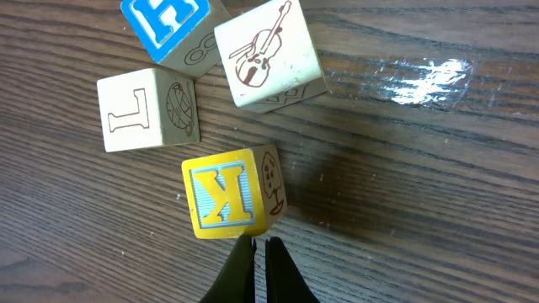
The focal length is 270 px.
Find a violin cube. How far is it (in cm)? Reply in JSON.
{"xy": [274, 71], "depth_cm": 8.9}
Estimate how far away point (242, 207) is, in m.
0.092
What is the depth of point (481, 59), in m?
0.097
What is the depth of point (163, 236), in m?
0.144
